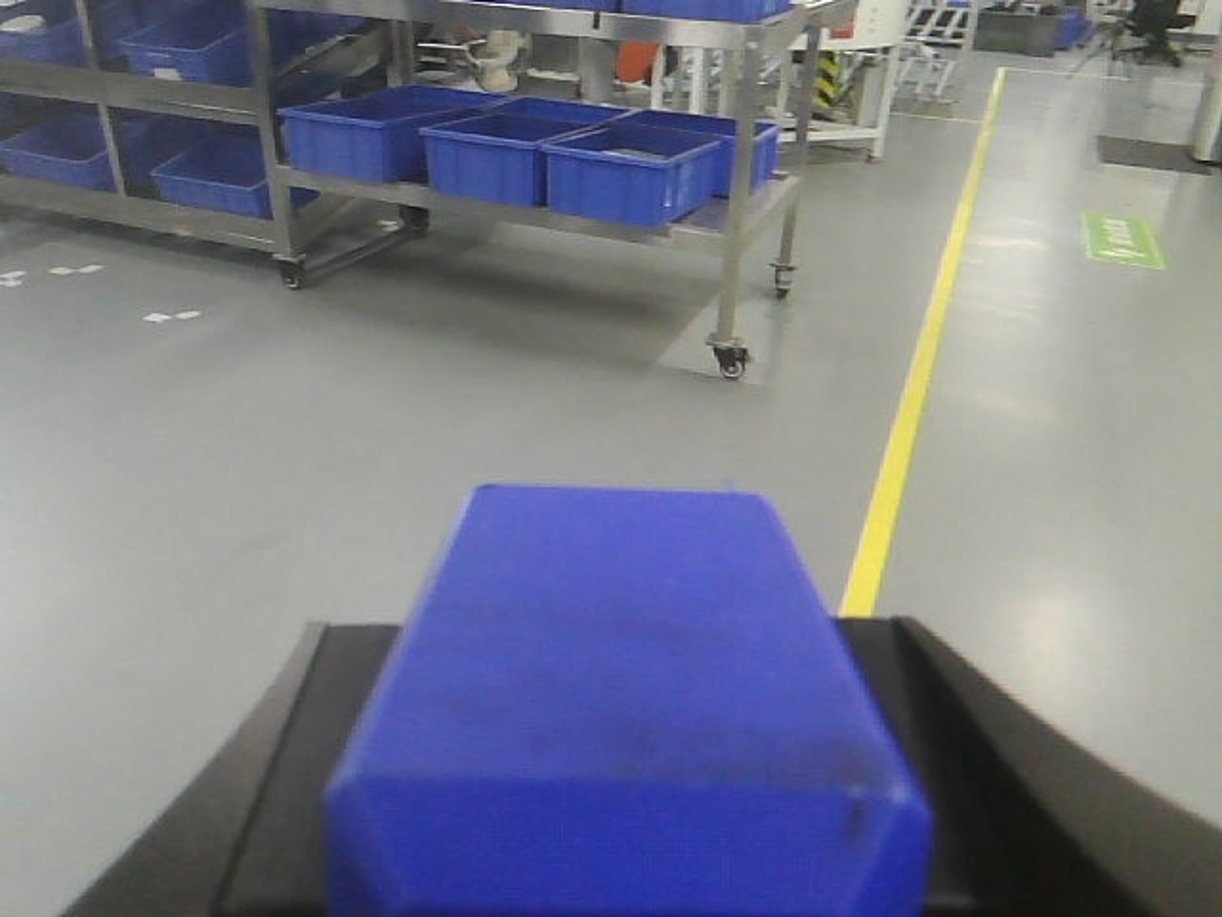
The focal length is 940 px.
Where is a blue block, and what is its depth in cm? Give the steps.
Location: (621, 717)
Endpoints: (369, 702), (871, 702)
Size in pixels = 871 − 369 = 502 px
True size ≈ 4.1 cm
Depth = focal length × true size ÷ size in pixels = 940 × 4.1 ÷ 502 = 7.7 cm
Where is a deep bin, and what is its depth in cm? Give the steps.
Location: (642, 176)
Endpoints: (548, 163), (713, 186)
Size in pixels = √((713 − 548)² + (186 − 163)²) = 167 px
True size ≈ 43.8 cm
Depth = focal length × true size ÷ size in pixels = 940 × 43.8 ÷ 167 = 246.5 cm
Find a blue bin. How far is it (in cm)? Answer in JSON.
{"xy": [354, 138], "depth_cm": 250.6}
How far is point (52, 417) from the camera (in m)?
2.251
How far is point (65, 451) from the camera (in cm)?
211.9
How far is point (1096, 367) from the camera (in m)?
2.506
